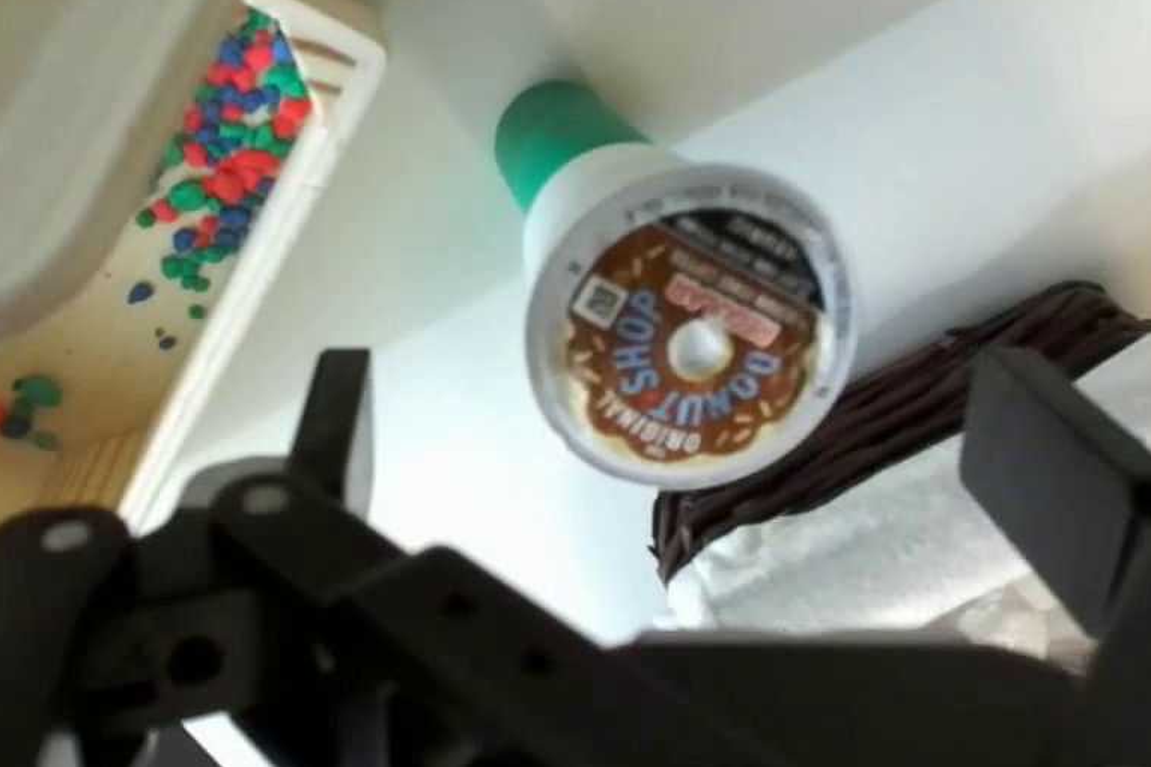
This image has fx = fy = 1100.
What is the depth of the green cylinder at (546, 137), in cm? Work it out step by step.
Physical span ≈ 2.6 cm
Edges: (498, 165), (605, 105)
Span in pixels = √((605 − 498)² + (165 − 105)²) = 123 px
Distance = focal length × physical span / span in pixels = 1100 × 2.6 / 123 = 23.3 cm
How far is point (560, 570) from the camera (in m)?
0.295
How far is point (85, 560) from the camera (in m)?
0.103
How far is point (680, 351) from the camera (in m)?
0.165
